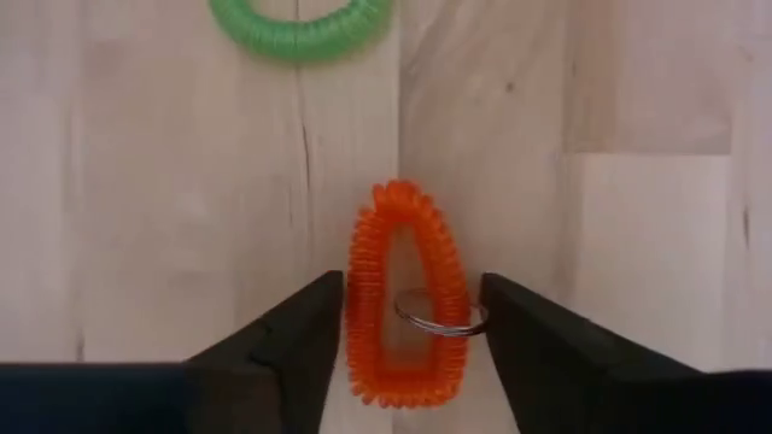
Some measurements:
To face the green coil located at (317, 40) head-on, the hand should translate 0.03 metres to the left and 0.06 metres up.
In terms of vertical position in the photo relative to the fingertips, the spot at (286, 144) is further up.
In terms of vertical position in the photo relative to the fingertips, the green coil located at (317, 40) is further up.
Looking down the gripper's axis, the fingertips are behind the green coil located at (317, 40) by 0.02 metres.
